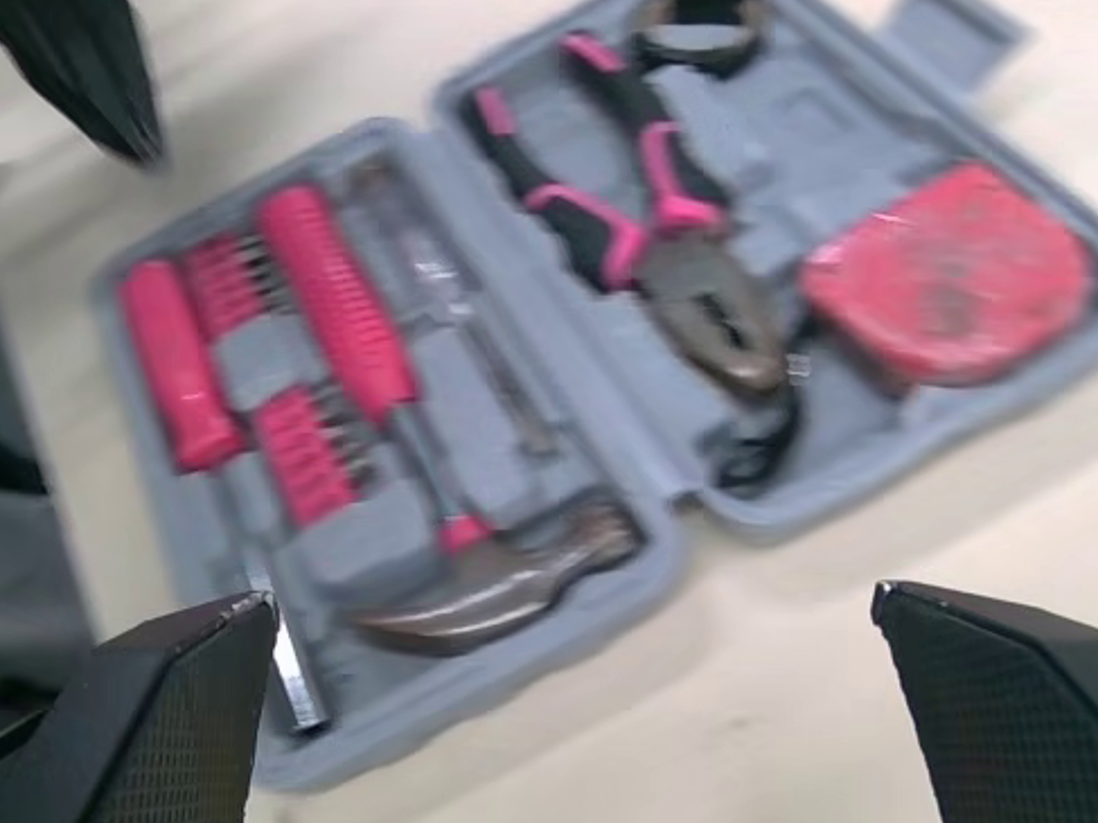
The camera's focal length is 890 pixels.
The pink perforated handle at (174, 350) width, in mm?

20 millimeters

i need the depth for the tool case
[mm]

260 millimeters

